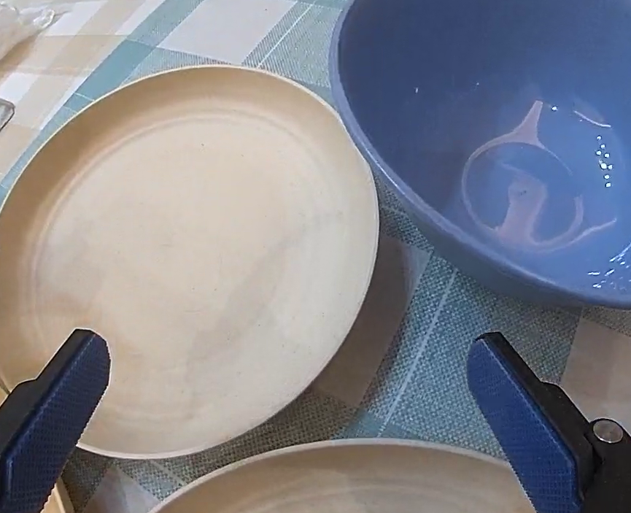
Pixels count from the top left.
Query: From where this photo was taken, how far away is the spot at pixel (x=184, y=98) (millimeters)?
Result: 238
Query: closer to camera: the spot at pixel (x=408, y=279) or the spot at pixel (x=186, y=10)?
Result: spot at pixel (x=408, y=279)
Query: I want to know how far the spot at pixel (x=538, y=508) is from the camera. Use millimeters.
Result: 71
